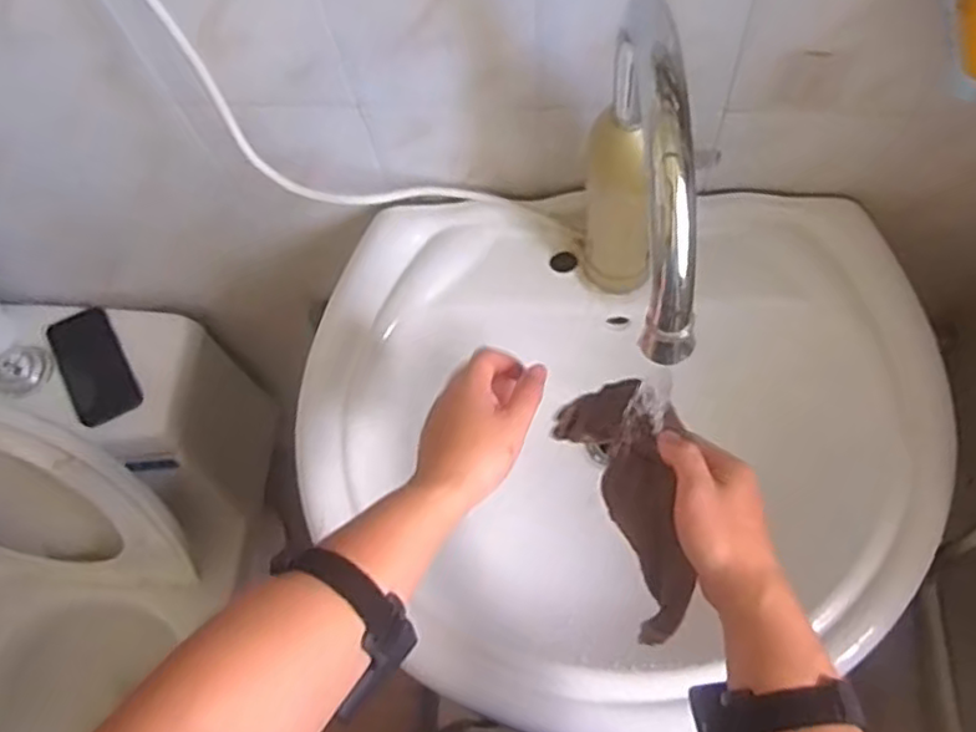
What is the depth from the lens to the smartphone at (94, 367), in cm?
91.2
